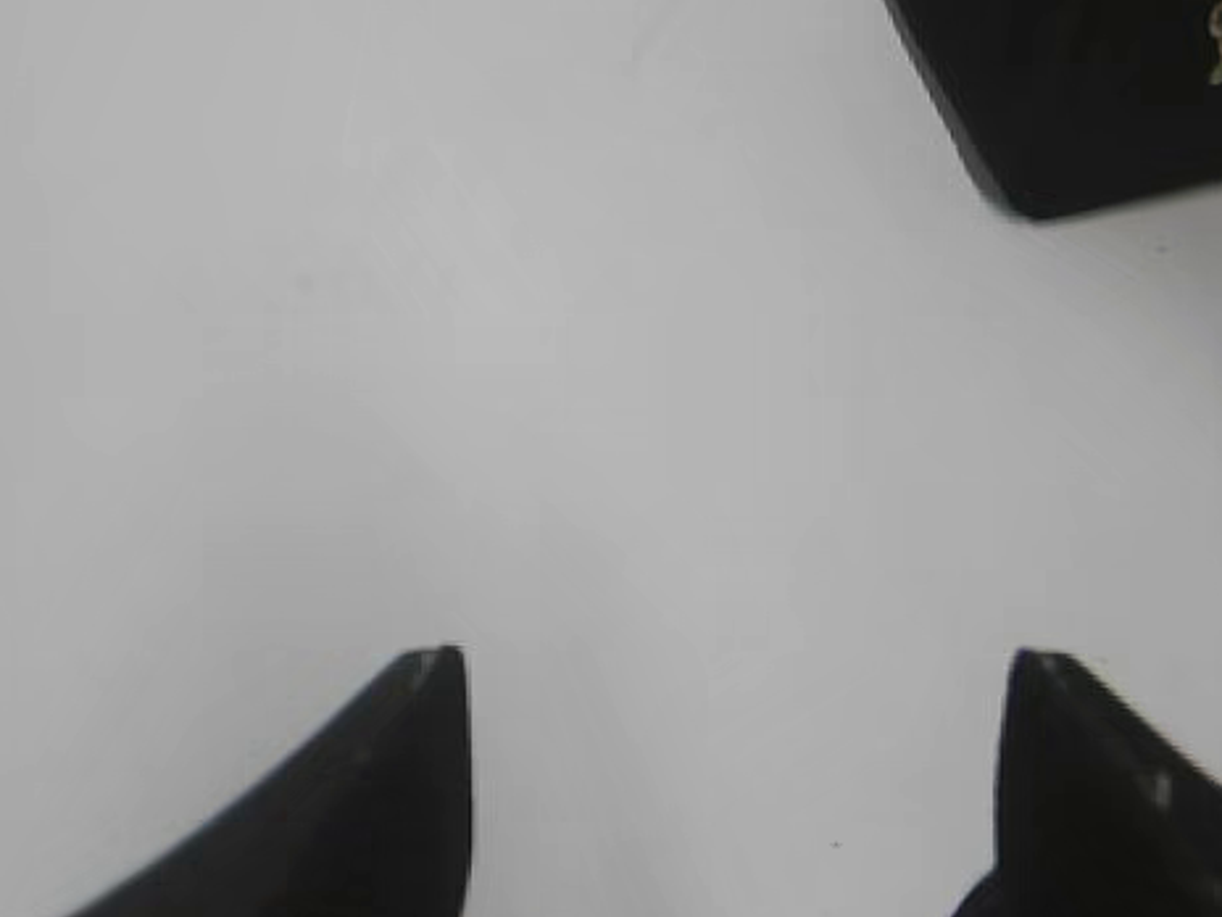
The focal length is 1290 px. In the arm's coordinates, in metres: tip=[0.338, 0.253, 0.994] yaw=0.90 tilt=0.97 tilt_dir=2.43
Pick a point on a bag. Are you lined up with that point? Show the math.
Bag: at (1104, 25)
Going straight down, the gripper lands: below the picture
Offset right in the picture ≈ 0.112 m
Offset up in the picture ≈ 0.253 m
Picture right, in the arm's axes = (cos(yaw), sin(yaw)) = (cos(0.90), sin(0.90)) = (0.622, 0.783)
Picture up, in the arm's axes = (-sin(yaw), cos(yaw)) = (-0.783, 0.622)
Move = offset right × picture right + offset up × picture up = 0.112 × (0.622, 0.783) + 0.253 × (-0.783, 0.622) = (-0.128, 0.245) m
Target = tip + move = (0.338, 0.253) + (-0.128, 0.245) = (0.210, 0.498) m
Distance to move = √((-0.128)² + 0.245²) = 0.276 m
Lined up (within 0.02 m)? 0.276 ≥ 0.02, so no
